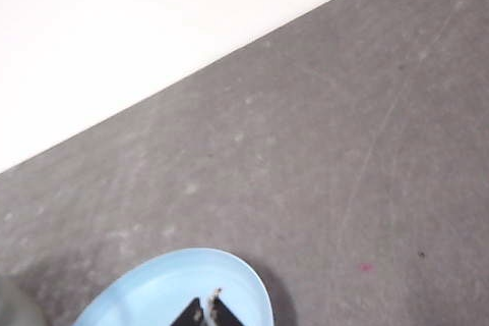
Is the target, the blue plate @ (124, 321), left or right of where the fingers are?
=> left
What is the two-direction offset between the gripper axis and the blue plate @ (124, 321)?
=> Move the gripper 2.8 in left and 6.2 in down.
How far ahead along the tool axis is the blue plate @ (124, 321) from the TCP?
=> Close to 9.2 in.
